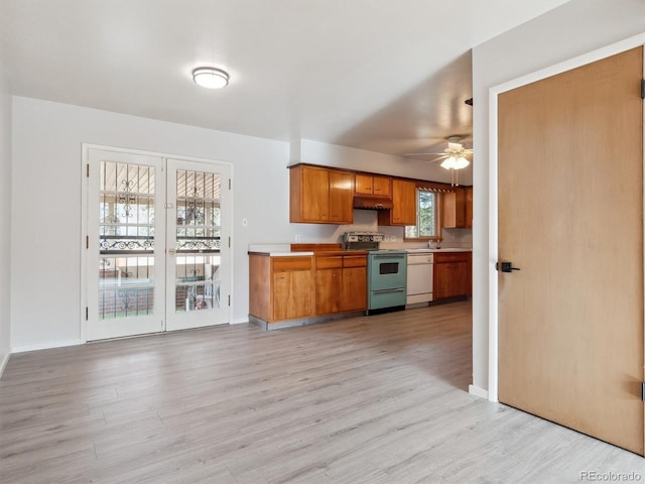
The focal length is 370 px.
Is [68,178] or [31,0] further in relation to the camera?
[68,178]

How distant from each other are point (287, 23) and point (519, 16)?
1462 mm

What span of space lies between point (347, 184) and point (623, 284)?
393cm

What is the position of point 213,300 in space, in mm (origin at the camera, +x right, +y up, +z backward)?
(-1415, -763, -4793)

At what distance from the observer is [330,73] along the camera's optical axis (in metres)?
3.15

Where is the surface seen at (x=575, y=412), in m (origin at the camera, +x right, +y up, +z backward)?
(1.47, -0.99, -2.14)

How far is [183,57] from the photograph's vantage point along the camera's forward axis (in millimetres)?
2857

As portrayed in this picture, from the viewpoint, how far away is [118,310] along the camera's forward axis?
418cm

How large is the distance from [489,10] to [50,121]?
13.5 feet

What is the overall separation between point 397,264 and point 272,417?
379cm

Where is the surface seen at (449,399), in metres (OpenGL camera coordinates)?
(0.89, -1.10, -2.58)

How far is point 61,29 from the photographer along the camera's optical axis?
248 centimetres

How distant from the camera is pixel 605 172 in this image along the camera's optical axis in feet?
6.63

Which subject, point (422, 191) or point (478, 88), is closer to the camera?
point (478, 88)

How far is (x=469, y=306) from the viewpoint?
623 centimetres

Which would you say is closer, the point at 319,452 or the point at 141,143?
the point at 319,452

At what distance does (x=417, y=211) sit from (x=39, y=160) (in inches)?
223

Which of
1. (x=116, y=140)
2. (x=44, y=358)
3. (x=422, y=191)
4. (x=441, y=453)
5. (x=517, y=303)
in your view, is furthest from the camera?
(x=422, y=191)

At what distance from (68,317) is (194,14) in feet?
10.8

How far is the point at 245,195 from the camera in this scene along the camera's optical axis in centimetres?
500

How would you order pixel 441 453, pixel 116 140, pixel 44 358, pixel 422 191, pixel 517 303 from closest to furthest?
pixel 441 453
pixel 517 303
pixel 44 358
pixel 116 140
pixel 422 191

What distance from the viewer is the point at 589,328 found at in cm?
208

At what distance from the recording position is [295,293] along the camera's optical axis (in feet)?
15.6
